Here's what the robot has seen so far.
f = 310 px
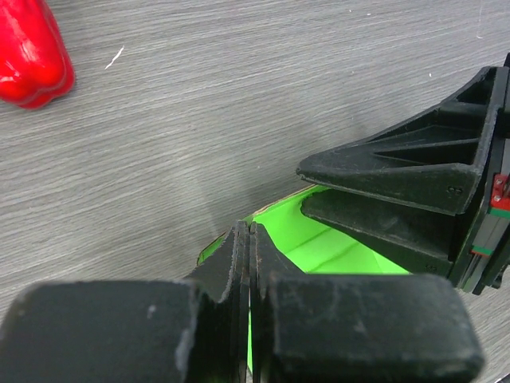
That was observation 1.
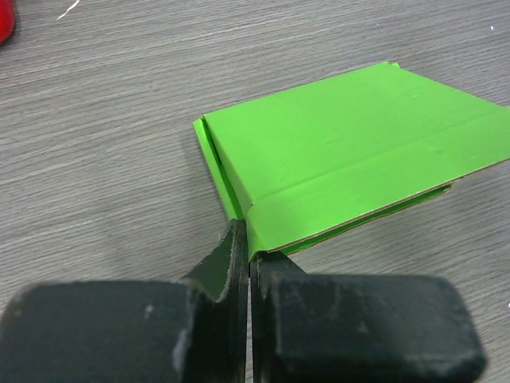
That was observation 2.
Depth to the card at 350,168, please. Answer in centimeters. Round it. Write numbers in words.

twelve centimetres

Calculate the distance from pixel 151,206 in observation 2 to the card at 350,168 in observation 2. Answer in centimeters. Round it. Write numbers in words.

eleven centimetres

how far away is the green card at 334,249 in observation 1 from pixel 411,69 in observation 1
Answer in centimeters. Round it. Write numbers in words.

twenty-one centimetres

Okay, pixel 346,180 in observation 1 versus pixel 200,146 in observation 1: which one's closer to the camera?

pixel 346,180 in observation 1

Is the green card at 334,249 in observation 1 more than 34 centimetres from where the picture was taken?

no

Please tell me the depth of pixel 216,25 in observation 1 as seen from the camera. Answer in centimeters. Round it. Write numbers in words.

twenty-eight centimetres

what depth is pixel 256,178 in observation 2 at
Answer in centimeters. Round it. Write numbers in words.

twelve centimetres

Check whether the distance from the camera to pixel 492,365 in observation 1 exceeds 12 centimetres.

yes

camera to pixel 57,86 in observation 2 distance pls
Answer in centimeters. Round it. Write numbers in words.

nineteen centimetres

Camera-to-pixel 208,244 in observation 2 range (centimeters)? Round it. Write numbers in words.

eighteen centimetres

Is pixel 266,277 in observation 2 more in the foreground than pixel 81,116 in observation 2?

yes

